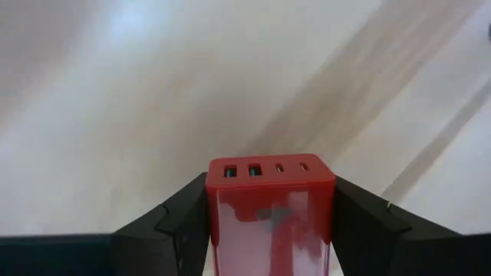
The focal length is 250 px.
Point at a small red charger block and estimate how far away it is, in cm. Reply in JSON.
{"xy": [270, 192], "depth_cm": 8.4}
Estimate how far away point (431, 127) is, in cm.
16.8
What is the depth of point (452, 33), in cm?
15.6
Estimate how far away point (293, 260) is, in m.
0.092
